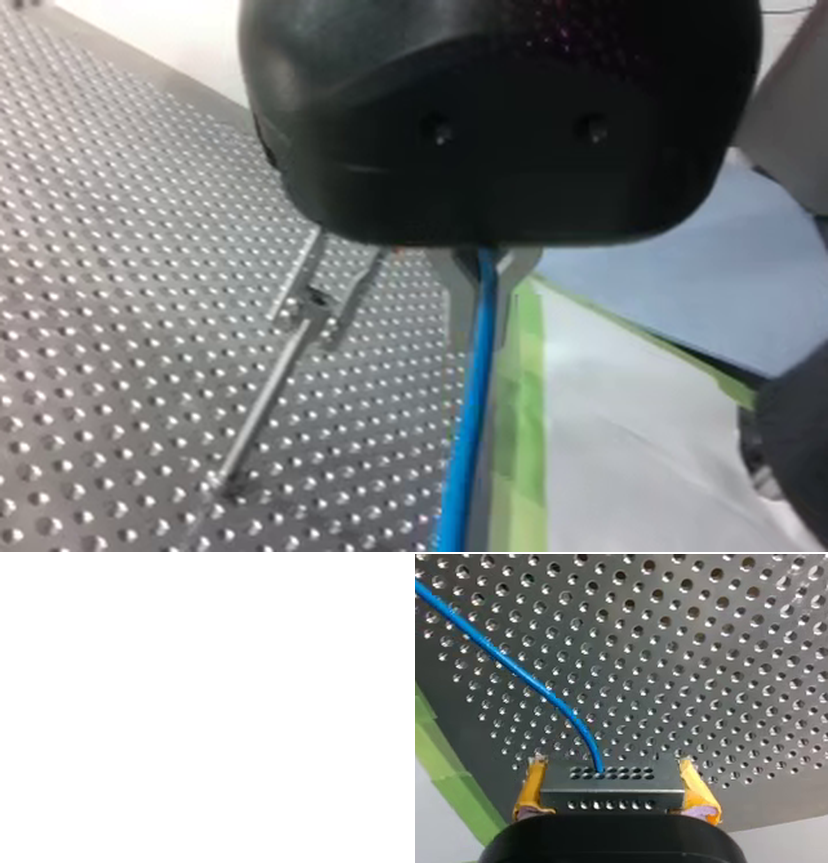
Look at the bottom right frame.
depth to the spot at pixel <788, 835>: 40.6 centimetres
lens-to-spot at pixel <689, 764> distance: 12.5 centimetres
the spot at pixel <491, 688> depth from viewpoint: 31.8 centimetres
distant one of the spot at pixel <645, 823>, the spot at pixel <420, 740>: the spot at pixel <420, 740>
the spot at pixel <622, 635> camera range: 28.9 centimetres
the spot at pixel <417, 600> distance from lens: 27.9 centimetres
